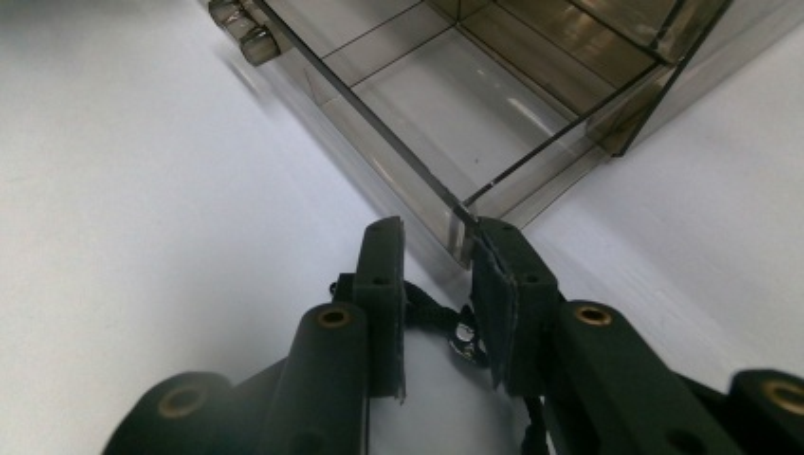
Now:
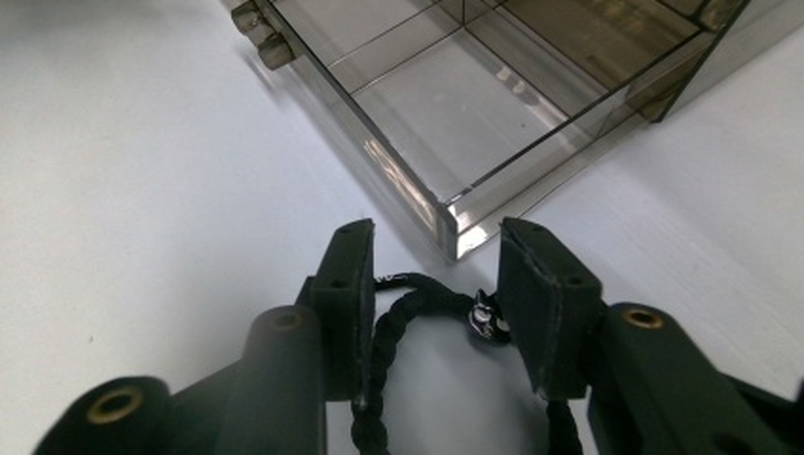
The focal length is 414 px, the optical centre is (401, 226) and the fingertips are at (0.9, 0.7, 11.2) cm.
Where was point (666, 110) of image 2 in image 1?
[629, 142]
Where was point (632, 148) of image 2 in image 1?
[592, 187]
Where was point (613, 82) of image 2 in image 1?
[583, 107]
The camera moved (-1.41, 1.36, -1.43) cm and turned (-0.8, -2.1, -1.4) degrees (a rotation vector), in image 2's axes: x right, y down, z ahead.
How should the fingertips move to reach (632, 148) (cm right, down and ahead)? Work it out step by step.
Match in image 1: (592, 187)
Lens distortion: small
Without the rotation = (592, 187) rotated by (0.8, 2.1, 1.4) degrees = (612, 185)
Shift in y = 185 - 148 = 37 px
Pixels from centre = 185 - 226 = -41 px
Depth = (focal length * move down - pixels from centre * move ahead) / shift = (414 * 1.36 - (-41) * (-1.43)) / 37 = (563.04 - 58.63) / 37 = 504.41 / 37 = 13.6 cm
Right of the camera = (x - centre x) * depth / focal length = (632 - 401) * 13.6 / 414 = 7.6 cm
Down from the camera = (y - centre y) * depth / focal length = (148 - 226) * 13.6 / 414 = -2.6 cm
Offset = (right, down, depth) - fingertips = (7.6, -2.6, 13.6) - (0.9, 0.7, 11.2) = (6.7, -3.3, 2.4) cm
Between the fingers? no
